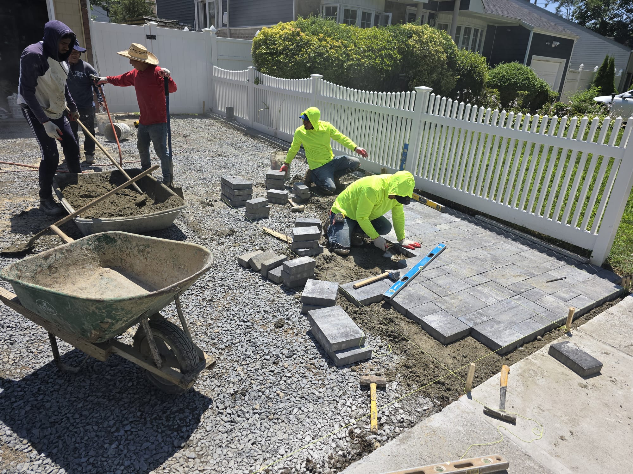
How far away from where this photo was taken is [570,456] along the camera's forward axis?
8.84ft

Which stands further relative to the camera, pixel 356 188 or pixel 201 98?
pixel 201 98

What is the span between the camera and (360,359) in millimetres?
3449

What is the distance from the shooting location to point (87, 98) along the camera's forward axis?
25.5 feet

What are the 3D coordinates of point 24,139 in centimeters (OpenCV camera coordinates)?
(-717, -240, 975)

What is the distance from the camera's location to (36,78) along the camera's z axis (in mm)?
4918

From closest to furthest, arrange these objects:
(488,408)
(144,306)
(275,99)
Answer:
1. (144,306)
2. (488,408)
3. (275,99)

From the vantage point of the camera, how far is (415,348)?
366 centimetres

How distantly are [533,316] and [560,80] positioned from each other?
88.7ft

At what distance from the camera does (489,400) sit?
3.12 metres

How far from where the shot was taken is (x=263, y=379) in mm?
3166

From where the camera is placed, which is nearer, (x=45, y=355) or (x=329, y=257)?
(x=45, y=355)

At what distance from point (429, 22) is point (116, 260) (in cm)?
2140

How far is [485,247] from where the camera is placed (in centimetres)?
567

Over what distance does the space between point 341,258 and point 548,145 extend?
3356 millimetres

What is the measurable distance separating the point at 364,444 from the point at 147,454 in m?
1.41

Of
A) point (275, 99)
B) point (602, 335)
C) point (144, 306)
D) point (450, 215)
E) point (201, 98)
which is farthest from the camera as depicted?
point (201, 98)

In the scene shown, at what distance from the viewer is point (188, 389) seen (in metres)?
2.77

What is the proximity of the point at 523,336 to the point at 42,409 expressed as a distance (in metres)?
4.06

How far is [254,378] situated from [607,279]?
462 centimetres

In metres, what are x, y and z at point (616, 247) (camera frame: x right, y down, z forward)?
(4.31, 0.15, 5.71)

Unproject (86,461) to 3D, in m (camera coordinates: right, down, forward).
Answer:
(-1.41, 1.38, 2.44)

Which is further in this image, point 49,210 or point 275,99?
point 275,99
